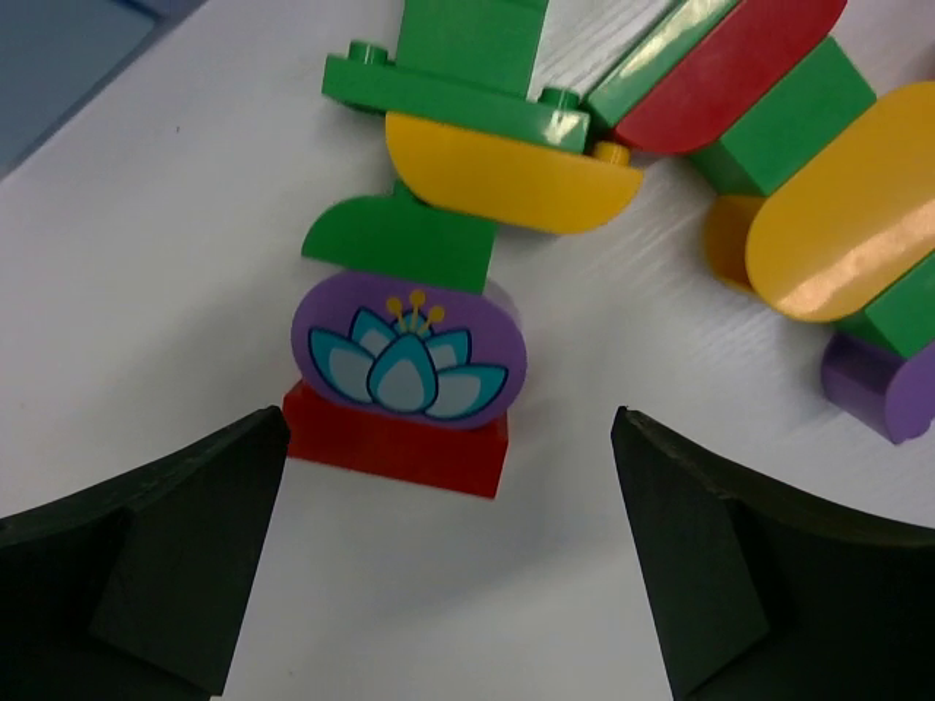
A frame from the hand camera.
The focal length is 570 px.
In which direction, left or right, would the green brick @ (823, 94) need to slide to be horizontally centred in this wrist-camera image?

left

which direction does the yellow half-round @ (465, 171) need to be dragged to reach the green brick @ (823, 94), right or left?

right

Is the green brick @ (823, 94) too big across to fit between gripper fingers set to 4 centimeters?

no

